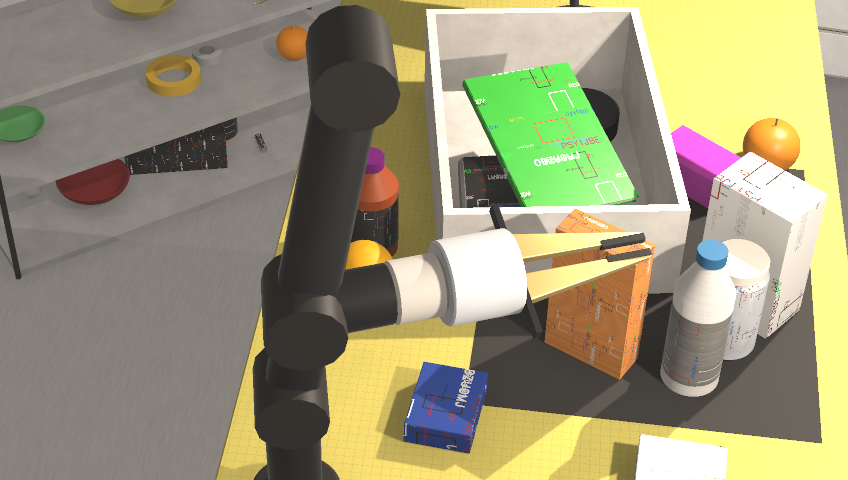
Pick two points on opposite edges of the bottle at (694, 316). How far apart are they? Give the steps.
True span ≈ 5.9 cm
Edges: (670, 312), (729, 323)
Apparent span = √((729 - 670)² + (323 - 312)²) = 60 px
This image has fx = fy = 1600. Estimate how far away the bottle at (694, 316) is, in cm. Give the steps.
Distance from the camera = focal length · true span / apparent span = 1600 · 5.9 / 60 = 157.3 cm
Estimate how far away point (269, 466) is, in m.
1.470
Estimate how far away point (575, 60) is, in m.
2.001
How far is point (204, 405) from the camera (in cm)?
285.5
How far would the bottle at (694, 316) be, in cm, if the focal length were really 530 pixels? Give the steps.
Distance from the camera = focal length · true span / apparent span = 530 · 5.9 / 60 = 52.1 cm
